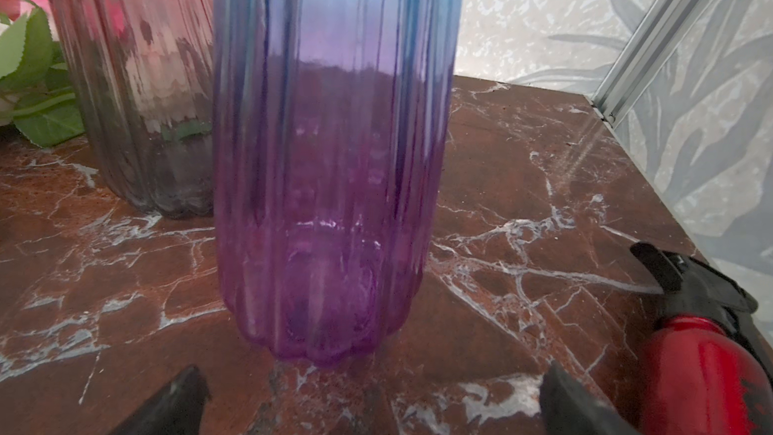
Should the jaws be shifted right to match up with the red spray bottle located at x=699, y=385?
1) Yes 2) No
1
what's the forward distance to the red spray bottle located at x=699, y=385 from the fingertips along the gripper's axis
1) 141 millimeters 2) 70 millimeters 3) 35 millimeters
3
